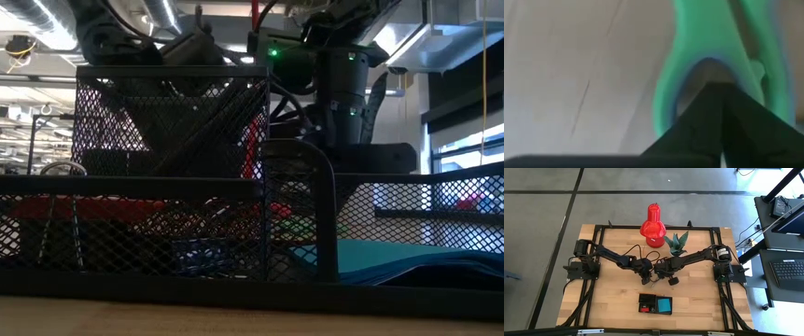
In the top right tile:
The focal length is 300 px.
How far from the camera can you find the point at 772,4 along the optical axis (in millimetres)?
101

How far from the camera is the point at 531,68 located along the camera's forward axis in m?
0.103

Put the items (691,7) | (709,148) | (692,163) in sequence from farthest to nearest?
1. (691,7)
2. (709,148)
3. (692,163)

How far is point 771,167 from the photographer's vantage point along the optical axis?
0.183 feet

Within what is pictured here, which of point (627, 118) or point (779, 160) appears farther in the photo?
point (627, 118)

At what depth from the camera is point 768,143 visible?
64mm

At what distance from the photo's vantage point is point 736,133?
7.9 cm

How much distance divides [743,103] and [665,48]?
35 mm

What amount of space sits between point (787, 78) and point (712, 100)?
1.65 inches

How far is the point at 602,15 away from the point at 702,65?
3.9 cm

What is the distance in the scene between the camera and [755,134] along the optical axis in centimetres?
6.8

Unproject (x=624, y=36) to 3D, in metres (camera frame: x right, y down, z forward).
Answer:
(-0.010, -0.016, 0.103)

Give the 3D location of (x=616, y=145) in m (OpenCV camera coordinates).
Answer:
(-0.013, 0.023, 0.117)

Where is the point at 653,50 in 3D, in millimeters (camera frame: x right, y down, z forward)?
(0, -12, 106)

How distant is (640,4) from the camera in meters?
0.099

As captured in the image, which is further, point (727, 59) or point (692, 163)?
point (727, 59)

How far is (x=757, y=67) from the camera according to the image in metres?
0.109

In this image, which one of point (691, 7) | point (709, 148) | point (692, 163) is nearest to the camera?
point (692, 163)

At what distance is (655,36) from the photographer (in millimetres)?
104

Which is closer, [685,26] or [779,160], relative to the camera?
[779,160]

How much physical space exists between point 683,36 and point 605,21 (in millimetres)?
27

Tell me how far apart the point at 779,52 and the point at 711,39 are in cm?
2.7

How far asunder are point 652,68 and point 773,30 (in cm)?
4.7
